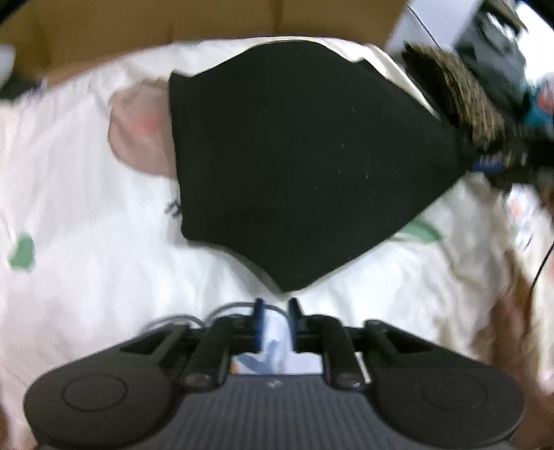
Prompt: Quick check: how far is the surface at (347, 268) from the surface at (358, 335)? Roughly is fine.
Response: It comes to 14 cm.

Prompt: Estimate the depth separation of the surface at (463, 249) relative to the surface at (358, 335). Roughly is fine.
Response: It's 16 cm farther away.

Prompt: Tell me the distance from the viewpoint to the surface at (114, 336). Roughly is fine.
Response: The camera is 17 cm from the surface at (114, 336).

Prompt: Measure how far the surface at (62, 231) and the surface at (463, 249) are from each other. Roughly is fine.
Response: I'd say 46 cm.

